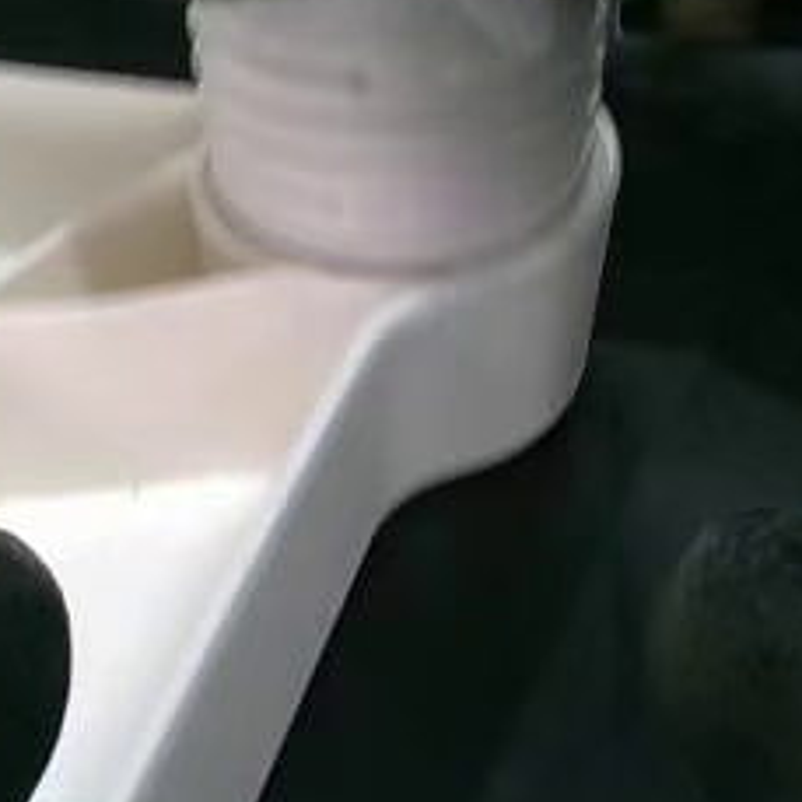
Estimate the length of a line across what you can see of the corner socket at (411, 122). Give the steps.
Actual size ~ 4.1 cm
Edges: (201, 138), (596, 109)
Size in pixels = sqrt((596 - 201)**2 + (138 - 109)**2) = 396 px
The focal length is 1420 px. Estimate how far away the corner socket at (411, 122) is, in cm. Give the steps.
Depth = focal length * actual size / size in pixels = 1420 * 4.1 / 396 = 14.7 cm
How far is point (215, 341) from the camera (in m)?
0.148
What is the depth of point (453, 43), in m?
0.126
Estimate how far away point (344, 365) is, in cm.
14.3
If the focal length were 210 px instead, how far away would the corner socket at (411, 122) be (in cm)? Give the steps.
Depth = focal length * actual size / size in pixels = 210 * 4.1 / 396 = 2.2 cm
